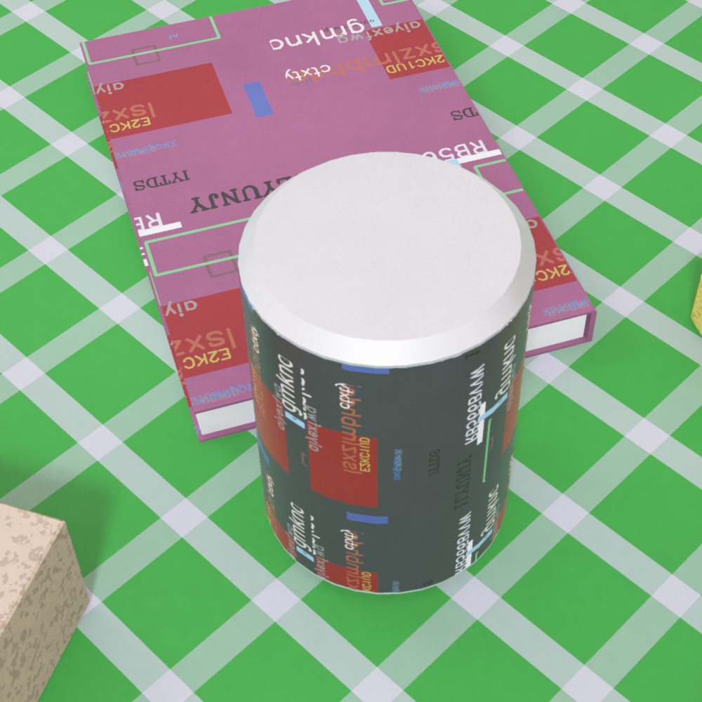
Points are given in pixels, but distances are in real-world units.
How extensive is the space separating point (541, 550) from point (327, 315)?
12.6cm

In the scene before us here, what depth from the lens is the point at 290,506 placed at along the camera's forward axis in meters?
0.379

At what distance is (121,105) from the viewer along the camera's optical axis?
1.708 feet

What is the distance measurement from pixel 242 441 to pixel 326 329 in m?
0.125

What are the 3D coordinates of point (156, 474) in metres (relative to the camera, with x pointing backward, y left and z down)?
(-0.427, 0.061, 0.039)

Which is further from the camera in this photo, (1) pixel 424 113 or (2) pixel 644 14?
(2) pixel 644 14

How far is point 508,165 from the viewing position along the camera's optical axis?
0.495 metres

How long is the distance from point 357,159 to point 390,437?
7.5 centimetres

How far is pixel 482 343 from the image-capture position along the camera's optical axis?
32.1cm

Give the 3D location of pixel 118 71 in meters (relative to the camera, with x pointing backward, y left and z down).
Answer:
(-0.534, 0.091, -0.109)

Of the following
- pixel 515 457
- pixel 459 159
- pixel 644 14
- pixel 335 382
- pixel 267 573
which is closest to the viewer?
pixel 335 382

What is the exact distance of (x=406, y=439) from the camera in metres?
0.337

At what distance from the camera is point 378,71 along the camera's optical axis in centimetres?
53.2

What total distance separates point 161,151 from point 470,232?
0.197 meters

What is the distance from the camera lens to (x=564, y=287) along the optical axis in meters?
0.455

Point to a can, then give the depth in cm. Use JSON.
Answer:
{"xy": [386, 365], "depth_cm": 31.6}

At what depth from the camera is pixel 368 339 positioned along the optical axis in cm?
31.6

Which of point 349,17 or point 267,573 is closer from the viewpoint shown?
point 267,573
